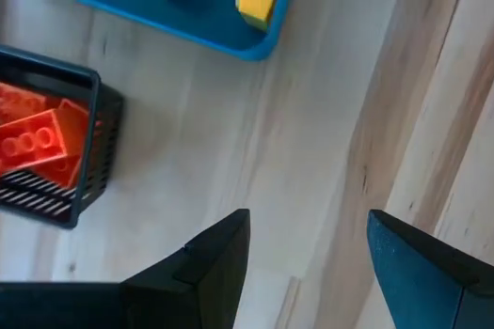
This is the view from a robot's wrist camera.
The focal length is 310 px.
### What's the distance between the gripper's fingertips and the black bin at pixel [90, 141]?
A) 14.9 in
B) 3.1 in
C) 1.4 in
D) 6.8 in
D

